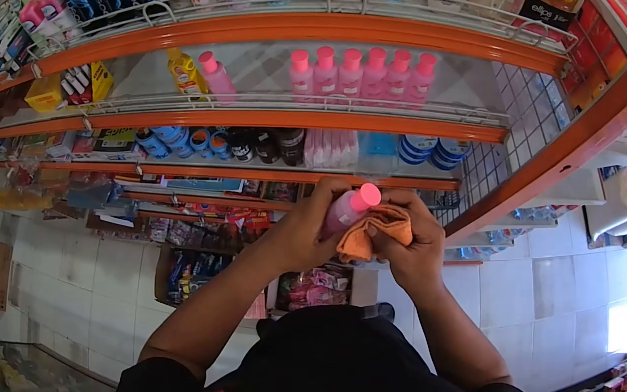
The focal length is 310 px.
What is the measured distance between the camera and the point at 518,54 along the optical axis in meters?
0.304

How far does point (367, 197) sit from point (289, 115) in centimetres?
31.3

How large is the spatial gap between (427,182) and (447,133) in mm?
218

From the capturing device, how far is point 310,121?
565 millimetres

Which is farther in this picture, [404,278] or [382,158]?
[382,158]

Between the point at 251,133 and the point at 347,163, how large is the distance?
0.762ft

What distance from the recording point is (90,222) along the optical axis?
1.615 m

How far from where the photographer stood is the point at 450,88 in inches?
19.83

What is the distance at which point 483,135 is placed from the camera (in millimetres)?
490

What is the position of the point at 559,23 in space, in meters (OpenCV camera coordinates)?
(0.321, -0.224, 0.255)

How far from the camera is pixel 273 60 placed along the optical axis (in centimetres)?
53.4

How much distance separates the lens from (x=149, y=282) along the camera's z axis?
1615mm

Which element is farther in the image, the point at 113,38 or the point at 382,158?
the point at 382,158

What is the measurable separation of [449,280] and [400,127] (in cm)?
129.4

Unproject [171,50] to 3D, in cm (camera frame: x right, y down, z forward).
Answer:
(-22.5, -22.5, 40.6)

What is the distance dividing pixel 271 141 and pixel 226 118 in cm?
12.0

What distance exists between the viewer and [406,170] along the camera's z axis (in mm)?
702

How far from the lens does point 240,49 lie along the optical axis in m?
0.554

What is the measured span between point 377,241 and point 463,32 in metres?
0.275

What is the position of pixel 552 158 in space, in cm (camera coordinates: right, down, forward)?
(38.6, -5.7, 38.5)
